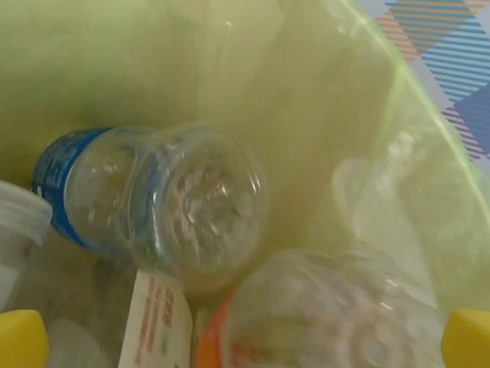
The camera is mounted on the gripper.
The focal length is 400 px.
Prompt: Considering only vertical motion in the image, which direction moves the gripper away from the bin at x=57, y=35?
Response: Down.

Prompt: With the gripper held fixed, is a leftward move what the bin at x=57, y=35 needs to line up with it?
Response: No.

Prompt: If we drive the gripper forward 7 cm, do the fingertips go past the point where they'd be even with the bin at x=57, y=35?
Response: No.

